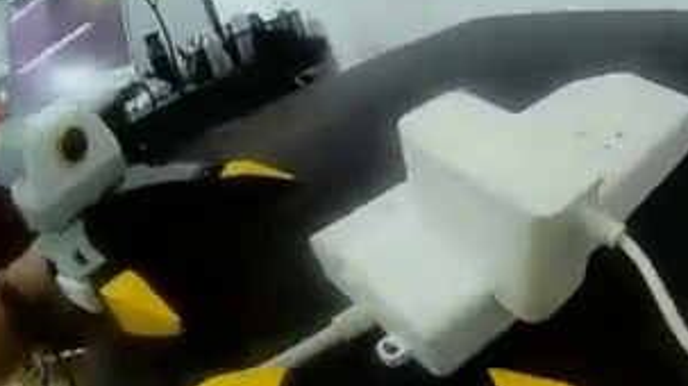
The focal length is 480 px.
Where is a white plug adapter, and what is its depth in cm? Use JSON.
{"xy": [473, 246], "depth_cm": 13.6}
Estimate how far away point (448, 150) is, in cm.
12.8
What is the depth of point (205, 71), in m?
1.313
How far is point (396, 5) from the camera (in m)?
1.018
